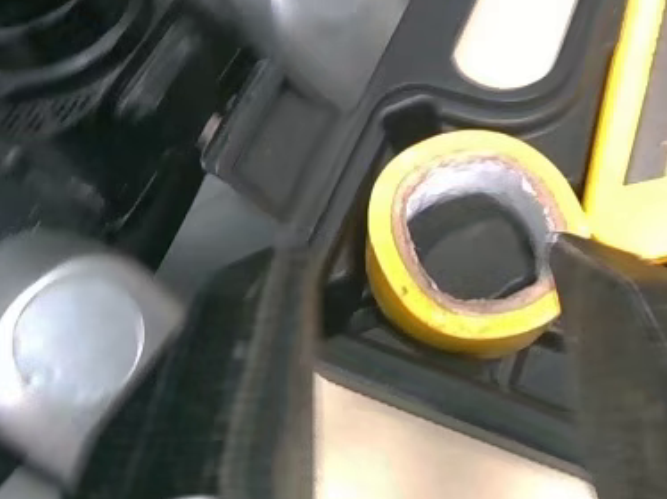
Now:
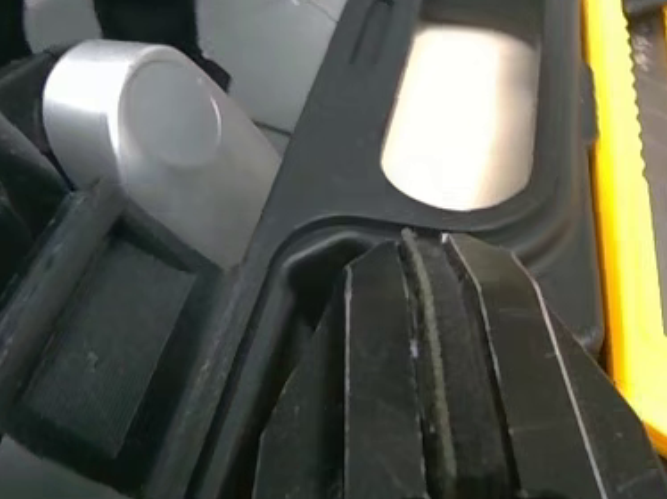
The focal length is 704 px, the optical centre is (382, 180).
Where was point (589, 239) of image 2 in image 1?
[589, 116]
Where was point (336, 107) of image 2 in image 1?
[428, 7]
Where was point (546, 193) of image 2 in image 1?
[559, 81]
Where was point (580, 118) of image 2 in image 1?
[608, 26]
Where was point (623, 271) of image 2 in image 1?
[606, 140]
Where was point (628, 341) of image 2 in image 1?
[597, 184]
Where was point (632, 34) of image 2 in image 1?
out of view
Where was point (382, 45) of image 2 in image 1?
out of view
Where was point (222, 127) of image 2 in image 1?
out of view
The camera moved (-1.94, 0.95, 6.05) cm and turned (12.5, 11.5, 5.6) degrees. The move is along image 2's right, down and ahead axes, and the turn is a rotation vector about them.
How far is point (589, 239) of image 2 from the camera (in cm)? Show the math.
Match in image 1: (589, 116)
Lens distortion: small
Without the rotation = (589, 116) rotated by (-12.5, -11.5, -5.6) degrees = (443, 258)
Shift in x = 443 - 589 = -146 px
Pixels from centre = 443 - 382 = 61 px
Depth = (focal length · move right - pixels from centre · move ahead) / shift = (704 · (-1.94) - 61 · 6.05) / (-146) = (-1365.76 - 369.05) / (-146) = -1734.81 / (-146) = 11.9 cm
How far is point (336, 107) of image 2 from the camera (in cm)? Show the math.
Match in image 1: (428, 7)
Lens distortion: small
Without the rotation = (428, 7) rotated by (-12.5, -11.5, -5.6) degrees = (277, 167)
Shift in y = 167 - 107 = 60 px
Pixels from centre = 167 - 180 = -13 px
Depth = (focal length · move down - pixels from centre · move ahead) / shift = (704 · 0.95 - (-13) · 6.05) / 60 = (668.8 - (-78.65)) / 60 = 747.45 / 60 = 12.5 cm
